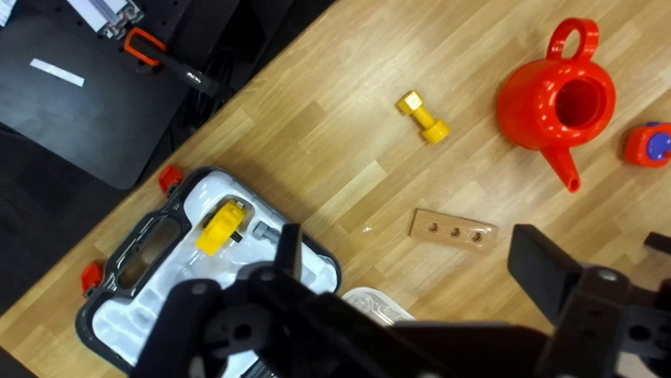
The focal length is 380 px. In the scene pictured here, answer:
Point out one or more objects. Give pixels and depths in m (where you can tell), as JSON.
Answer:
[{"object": "red teapot", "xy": [557, 102]}, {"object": "tape", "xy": [220, 227], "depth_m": 0.421}, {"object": "yellow bolt", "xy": [424, 118], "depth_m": 0.466}]

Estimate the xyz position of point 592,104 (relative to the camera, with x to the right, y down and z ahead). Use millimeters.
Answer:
(288, -97, 433)

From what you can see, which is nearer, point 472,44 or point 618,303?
point 618,303

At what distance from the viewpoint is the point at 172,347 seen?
0.086 metres

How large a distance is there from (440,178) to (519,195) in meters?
0.112

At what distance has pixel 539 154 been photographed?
505 millimetres

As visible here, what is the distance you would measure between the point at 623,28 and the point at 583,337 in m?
0.551

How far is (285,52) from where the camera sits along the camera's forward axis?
1.501 feet

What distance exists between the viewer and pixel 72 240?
1219 millimetres

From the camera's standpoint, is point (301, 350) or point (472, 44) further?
point (472, 44)

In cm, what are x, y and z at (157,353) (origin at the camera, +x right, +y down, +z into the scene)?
(-3.9, 3.6, 8.5)

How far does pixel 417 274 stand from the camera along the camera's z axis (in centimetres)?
52.6

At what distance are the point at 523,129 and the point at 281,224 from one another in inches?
12.03

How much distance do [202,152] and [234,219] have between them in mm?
104

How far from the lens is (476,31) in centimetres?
46.8

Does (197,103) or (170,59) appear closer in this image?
(170,59)

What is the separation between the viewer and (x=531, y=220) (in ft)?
1.717

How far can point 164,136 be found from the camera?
470 millimetres
